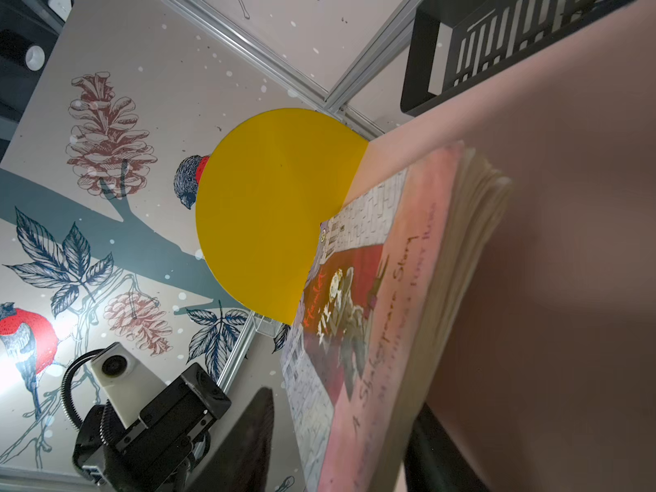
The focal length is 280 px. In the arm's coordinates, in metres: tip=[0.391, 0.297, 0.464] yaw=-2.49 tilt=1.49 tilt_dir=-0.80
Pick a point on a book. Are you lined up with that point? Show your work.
Book: at (402, 243)
Where the gripper would land if it went straight down: (358, 409)
Error right in the picture: about 0.044 m
Error up in the picture: about 0.037 m
Picture right, in the arm's axes = (cos(yaw), sin(yaw)) = (cos(-2.49), sin(-2.49)) = (-0.795, -0.606)
Picture up, in the arm's axes = (-sin(yaw), cos(yaw)) = (0.606, -0.795)
Move = error right * picture right + error up * picture up = 0.044 * (-0.795, -0.606) + 0.037 * (0.606, -0.795) = (-0.013, -0.056) m
Goal = tip + move = (0.391, 0.297) + (-0.013, -0.056) = (0.378, 0.241) m
Distance to move = sqrt((-0.013)^2 + (-0.056)^2) = 0.057 m
Lined up (within 0.02 m)? 0.057 >= 0.02, so no
